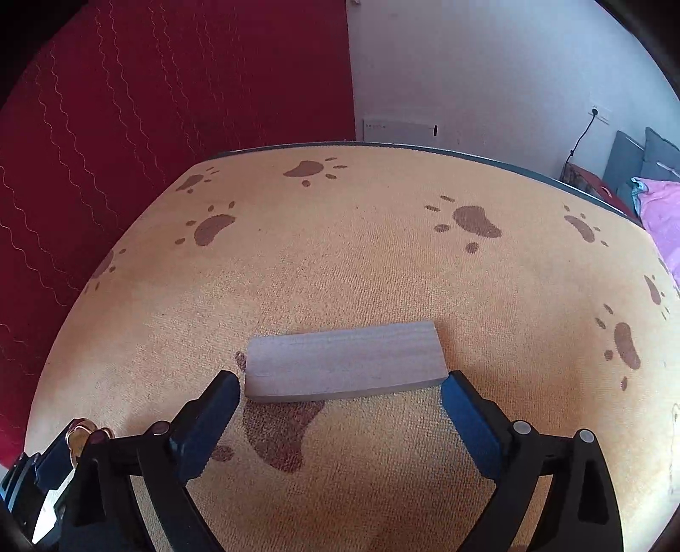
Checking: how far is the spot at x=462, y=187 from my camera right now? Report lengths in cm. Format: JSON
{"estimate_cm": 21.6}

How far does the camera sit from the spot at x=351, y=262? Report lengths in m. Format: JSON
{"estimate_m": 0.166}

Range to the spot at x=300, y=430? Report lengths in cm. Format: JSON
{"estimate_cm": 10.9}

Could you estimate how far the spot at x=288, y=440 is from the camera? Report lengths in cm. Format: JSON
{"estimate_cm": 10.6}

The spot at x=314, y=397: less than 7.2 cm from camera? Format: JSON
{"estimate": false}

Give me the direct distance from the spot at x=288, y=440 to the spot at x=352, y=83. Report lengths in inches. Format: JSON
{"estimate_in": 58.8}

